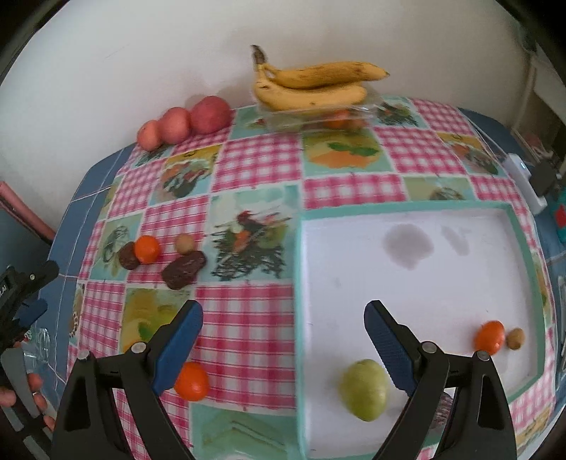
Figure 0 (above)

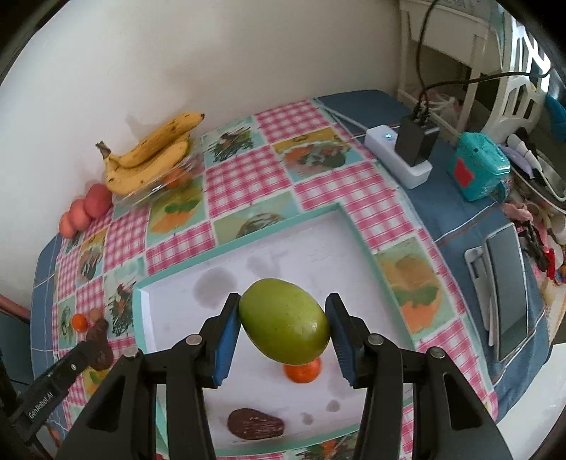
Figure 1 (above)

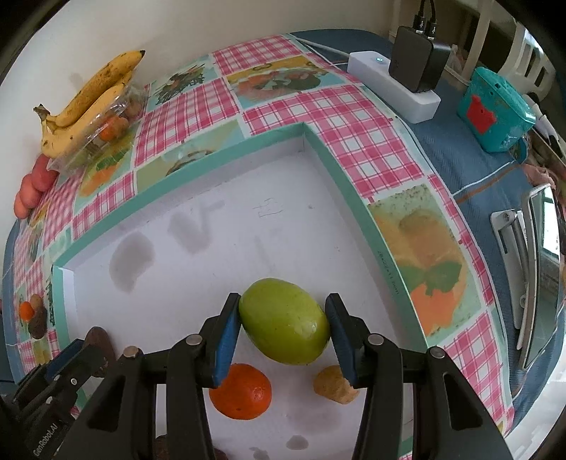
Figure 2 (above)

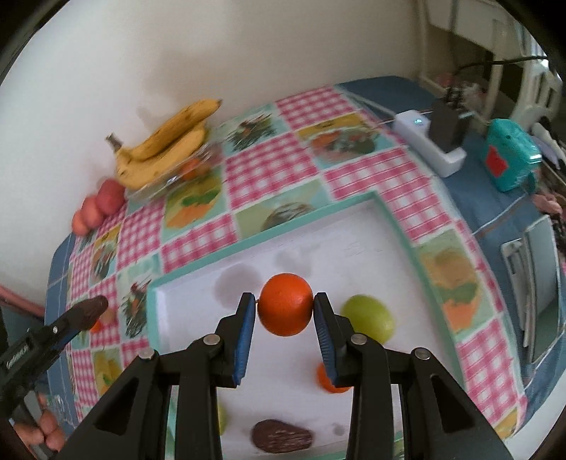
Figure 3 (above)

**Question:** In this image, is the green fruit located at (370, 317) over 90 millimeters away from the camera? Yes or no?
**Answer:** Yes

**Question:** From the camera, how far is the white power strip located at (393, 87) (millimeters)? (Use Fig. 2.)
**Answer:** 154

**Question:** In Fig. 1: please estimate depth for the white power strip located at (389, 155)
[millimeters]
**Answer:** 268

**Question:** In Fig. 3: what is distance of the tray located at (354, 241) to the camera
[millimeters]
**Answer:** 215

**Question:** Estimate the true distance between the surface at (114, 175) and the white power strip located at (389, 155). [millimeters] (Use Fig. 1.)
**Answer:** 445

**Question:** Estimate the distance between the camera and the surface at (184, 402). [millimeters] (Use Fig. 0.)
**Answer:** 161

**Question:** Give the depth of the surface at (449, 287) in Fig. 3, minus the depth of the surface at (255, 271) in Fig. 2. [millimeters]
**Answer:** 32

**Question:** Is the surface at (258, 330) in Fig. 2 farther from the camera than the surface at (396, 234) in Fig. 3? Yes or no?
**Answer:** No

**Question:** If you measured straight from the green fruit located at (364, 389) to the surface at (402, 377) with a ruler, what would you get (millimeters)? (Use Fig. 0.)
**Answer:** 76

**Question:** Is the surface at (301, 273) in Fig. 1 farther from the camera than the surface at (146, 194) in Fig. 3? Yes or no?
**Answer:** No

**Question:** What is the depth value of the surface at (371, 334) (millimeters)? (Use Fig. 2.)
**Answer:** 77

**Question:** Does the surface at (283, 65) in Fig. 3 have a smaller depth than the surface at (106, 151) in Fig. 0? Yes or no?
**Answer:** Yes

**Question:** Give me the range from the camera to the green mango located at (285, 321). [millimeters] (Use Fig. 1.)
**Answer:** 92

